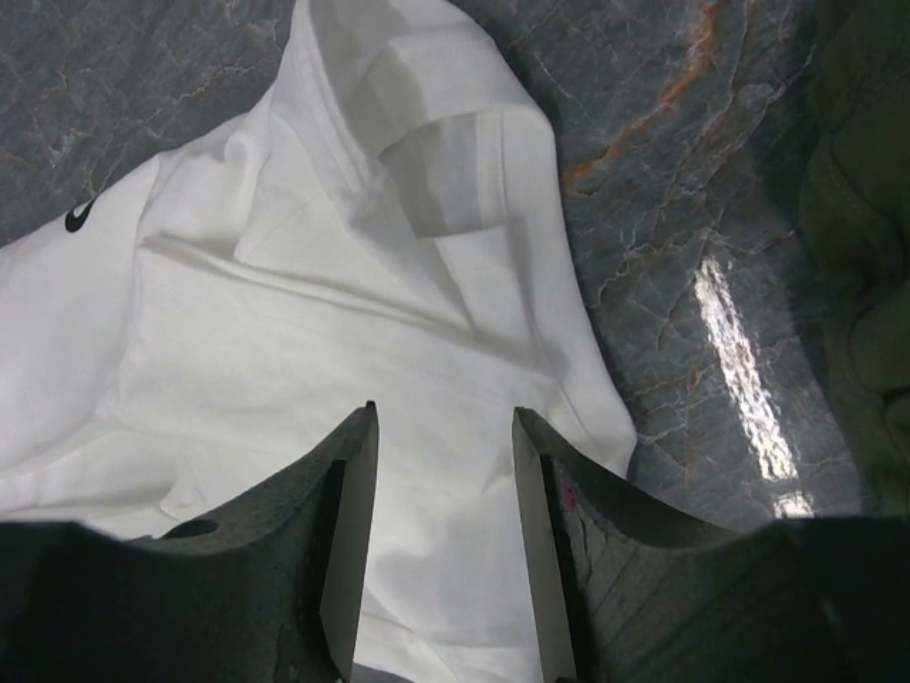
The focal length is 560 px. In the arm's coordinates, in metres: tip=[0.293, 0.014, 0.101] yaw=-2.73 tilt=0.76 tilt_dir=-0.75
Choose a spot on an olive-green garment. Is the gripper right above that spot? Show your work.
Olive-green garment: at (855, 209)
Going straight down, the gripper lands at: (511, 366)
Error right in the image ≈ 0.099 m
Error up in the image ≈ 0.055 m
Image right, in the arm's axes = (cos(yaw), sin(yaw)) = (cos(-2.73), sin(-2.73)) = (-0.916, -0.400)
Image up, in the arm's axes = (-sin(yaw), cos(yaw)) = (0.400, -0.916)
Move = error right * image right + error up * image up = 0.099 * (-0.916, -0.400) + 0.055 * (0.400, -0.916) = (-0.069, -0.090) m
New position = tip + move = (0.293, 0.014) + (-0.069, -0.090) = (0.224, -0.076) m
Length of the move = sqrt((-0.069)^2 + (-0.090)^2) = 0.113 m
Lined up (within 0.02 m)? 0.113 >= 0.02, so no
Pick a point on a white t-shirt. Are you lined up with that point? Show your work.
White t-shirt: at (201, 292)
Going straight down, the gripper lands at: (511, 366)
Error right in the image ≈ -0.134 m
Error up in the image ≈ 0.026 m
Image right, in the arm's axes = (cos(yaw), sin(yaw)) = (cos(-2.73), sin(-2.73)) = (-0.916, -0.400)
Image up, in the arm's axes = (-sin(yaw), cos(yaw)) = (0.400, -0.916)
Move = error right * image right + error up * image up = -0.134 * (-0.916, -0.400) + 0.026 * (0.400, -0.916) = (0.133, 0.030) m
New position = tip + move = (0.293, 0.014) + (0.133, 0.030) = (0.426, 0.044) m
Length of the move = sqrt(0.133^2 + 0.030^2) = 0.136 m
Lined up (within 0.02 m)? 0.136 >= 0.02, so no
